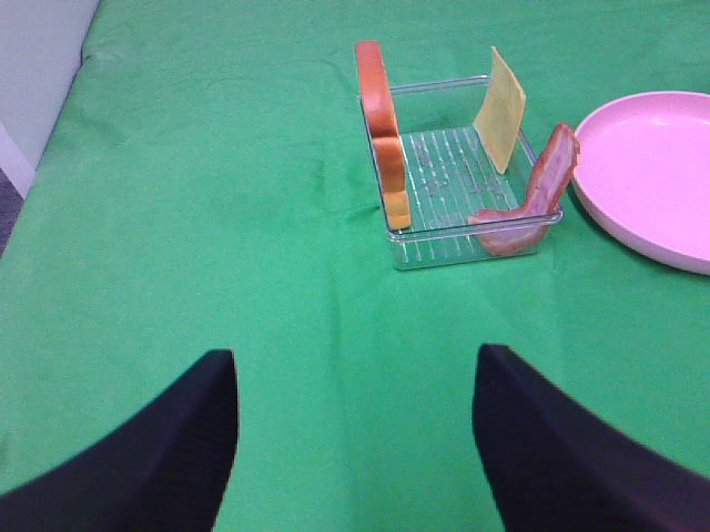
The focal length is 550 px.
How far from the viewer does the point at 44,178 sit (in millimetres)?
546

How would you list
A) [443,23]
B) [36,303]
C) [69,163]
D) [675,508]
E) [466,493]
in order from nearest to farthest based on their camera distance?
[675,508]
[466,493]
[36,303]
[69,163]
[443,23]

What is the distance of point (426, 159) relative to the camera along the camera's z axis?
532 mm

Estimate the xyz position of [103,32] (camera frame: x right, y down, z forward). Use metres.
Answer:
(-0.331, -0.278, 0.734)

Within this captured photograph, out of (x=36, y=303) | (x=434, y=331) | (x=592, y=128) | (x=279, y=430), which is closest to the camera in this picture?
(x=279, y=430)

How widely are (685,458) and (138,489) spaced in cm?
36.9

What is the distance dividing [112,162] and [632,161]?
0.50 meters

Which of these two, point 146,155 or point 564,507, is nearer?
point 564,507

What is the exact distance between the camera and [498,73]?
0.49 meters

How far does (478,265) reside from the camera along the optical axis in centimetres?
44.4

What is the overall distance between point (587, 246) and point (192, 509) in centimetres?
42.2

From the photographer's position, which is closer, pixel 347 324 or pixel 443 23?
pixel 347 324

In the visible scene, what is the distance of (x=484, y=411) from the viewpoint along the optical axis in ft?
0.37

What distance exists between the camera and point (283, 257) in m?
0.46

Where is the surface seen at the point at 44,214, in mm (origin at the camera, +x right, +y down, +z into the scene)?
(-286, -25, 513)

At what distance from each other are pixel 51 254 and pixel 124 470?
468 millimetres

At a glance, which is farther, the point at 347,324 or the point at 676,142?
the point at 676,142

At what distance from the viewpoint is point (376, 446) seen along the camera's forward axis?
35.4 centimetres

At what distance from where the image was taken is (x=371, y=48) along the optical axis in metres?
0.42

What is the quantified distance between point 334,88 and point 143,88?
224 millimetres

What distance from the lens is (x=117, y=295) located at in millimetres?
446

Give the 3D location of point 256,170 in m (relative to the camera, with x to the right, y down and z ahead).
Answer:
(-0.094, -0.070, 0.537)

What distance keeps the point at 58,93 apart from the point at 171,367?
1.310ft
